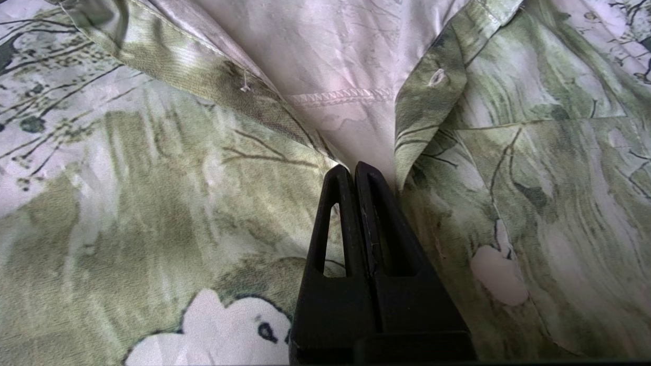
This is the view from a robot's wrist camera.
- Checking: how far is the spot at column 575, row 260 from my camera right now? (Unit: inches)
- about 5.9 in
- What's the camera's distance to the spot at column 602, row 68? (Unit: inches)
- about 8.5 in
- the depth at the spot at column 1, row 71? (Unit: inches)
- about 5.3 in
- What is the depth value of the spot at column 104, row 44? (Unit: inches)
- about 5.8 in
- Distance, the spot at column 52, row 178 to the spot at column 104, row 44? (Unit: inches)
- about 2.6 in
